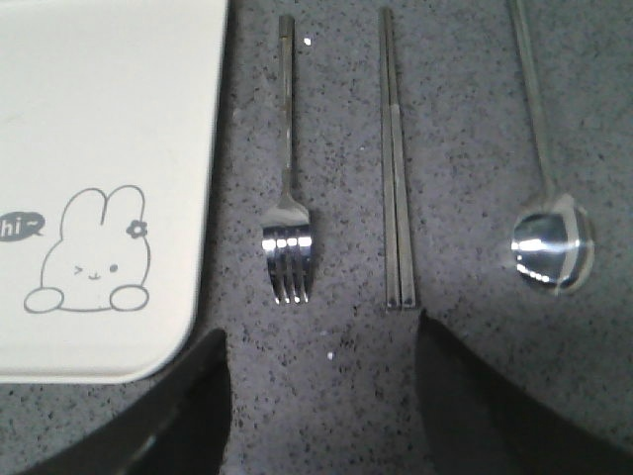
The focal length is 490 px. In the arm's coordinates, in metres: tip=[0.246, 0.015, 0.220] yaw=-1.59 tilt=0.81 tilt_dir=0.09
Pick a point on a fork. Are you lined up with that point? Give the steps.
Fork: pixel (287, 241)
Spot straight below the gripper: (357, 405)
Offset right in the image ~ -0.028 m
Offset up in the image ~ 0.074 m
Image right, in the arm's axes = (cos(yaw), sin(yaw)) = (cos(-1.59), sin(-1.59)) = (-0.019, -1.000)
Image up, in the arm's axes = (-sin(yaw), cos(yaw)) = (1.000, -0.019)
Move = offset right * image right + offset up * image up = -0.028 * (-0.019, -1.000) + 0.074 * (1.000, -0.019) = (0.075, 0.027) m
Goal = tip + move = (0.246, 0.015) + (0.075, 0.027) = (0.321, 0.042) m
Length of the move = sqrt(0.075**2 + 0.027**2) = 0.080 m
Lined up (within 0.02 m)? 0.080 >= 0.02, so no
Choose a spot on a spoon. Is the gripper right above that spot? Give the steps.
Spoon: pixel (552, 235)
Spot straight below the gripper: (357, 405)
Offset right in the image ~ 0.099 m
Offset up in the image ~ 0.075 m
Image right, in the arm's axes = (cos(yaw), sin(yaw)) = (cos(-1.59), sin(-1.59)) = (-0.019, -1.000)
Image up, in the arm's axes = (-sin(yaw), cos(yaw)) = (1.000, -0.019)
Move = offset right * image right + offset up * image up = 0.099 * (-0.019, -1.000) + 0.075 * (1.000, -0.019) = (0.073, -0.100) m
Goal = tip + move = (0.246, 0.015) + (0.073, -0.100) = (0.319, -0.085) m
Length of the move = sqrt(0.073**2 + (-0.100)**2) = 0.124 m
Lined up (within 0.02 m)? 0.124 >= 0.02, so no
